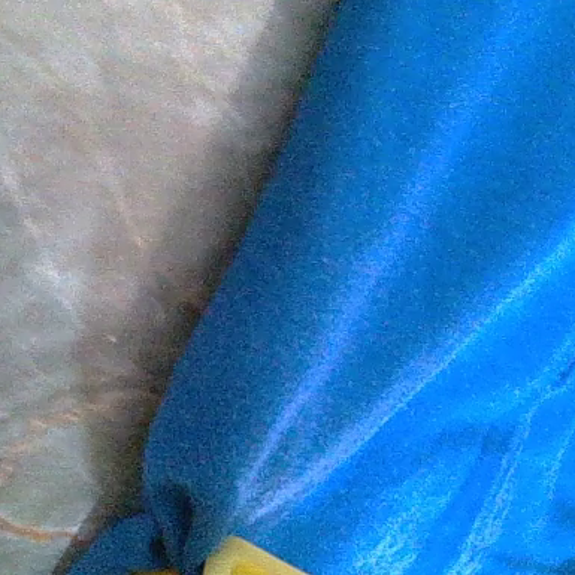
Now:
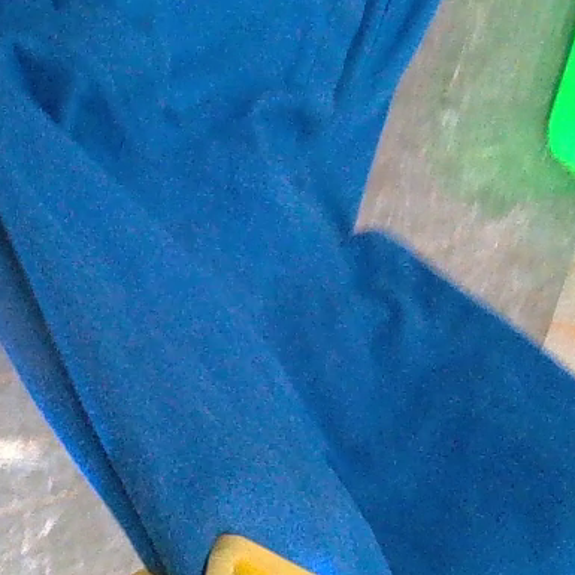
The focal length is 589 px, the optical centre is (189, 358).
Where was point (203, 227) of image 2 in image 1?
out of view
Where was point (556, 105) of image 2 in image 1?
out of view
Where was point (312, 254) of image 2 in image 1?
out of view
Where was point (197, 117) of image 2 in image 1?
out of view
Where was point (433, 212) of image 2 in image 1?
out of view
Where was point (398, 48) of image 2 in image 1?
out of view
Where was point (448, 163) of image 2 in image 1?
out of view
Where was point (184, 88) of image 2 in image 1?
out of view
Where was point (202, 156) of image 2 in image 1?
out of view
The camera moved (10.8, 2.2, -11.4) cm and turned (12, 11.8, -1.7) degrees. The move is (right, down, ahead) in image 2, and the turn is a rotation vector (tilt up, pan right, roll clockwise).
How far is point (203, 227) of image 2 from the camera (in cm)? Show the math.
Same point in image 1: out of view, so can't triangulate
Estimated depth: about 26.7 cm
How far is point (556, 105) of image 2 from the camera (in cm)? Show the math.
Same point in image 1: out of view, so can't triangulate
Estimated depth: about 50.6 cm
